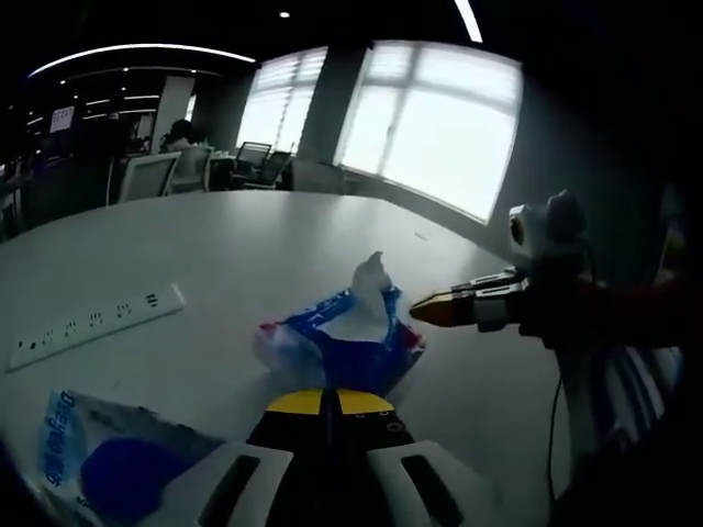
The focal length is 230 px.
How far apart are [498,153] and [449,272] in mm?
1684

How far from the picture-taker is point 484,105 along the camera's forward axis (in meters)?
1.300

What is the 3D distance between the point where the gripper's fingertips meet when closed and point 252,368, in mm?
117

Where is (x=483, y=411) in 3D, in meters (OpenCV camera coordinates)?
(0.170, 0.155, 0.203)

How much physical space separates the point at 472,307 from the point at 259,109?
4.362 meters

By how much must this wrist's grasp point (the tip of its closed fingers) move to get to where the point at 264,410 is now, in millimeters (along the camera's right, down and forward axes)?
(-61, 60, 44)

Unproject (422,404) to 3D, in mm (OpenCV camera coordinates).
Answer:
(86, 129, 205)

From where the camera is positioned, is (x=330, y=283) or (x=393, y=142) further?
(x=393, y=142)

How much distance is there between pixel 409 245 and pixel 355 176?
6.571 feet

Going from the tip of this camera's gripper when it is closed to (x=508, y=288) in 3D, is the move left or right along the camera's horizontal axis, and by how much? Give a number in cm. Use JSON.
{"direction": "right", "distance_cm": 14.9}

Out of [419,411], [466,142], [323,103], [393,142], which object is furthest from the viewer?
[323,103]

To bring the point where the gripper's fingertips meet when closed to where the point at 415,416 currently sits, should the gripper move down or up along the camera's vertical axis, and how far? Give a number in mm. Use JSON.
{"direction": "down", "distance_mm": 84}

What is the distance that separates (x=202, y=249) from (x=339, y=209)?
0.553 metres

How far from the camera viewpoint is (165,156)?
0.723 metres

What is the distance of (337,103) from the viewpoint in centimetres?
220.3

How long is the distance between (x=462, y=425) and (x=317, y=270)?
0.313 meters

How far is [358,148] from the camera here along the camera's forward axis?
231.3cm

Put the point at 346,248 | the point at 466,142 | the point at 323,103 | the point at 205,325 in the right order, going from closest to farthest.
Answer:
the point at 205,325 → the point at 346,248 → the point at 466,142 → the point at 323,103

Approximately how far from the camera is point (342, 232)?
59.1cm

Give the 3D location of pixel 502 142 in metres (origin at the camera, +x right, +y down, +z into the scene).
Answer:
(1.361, -1.147, 1.328)

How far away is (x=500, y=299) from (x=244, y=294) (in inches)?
11.40

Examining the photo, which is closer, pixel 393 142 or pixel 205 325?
pixel 205 325

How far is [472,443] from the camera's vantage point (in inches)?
6.52

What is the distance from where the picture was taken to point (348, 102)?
2.118m

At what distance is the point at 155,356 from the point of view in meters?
0.169

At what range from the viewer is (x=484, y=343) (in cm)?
32.3

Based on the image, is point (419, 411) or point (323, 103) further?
point (323, 103)
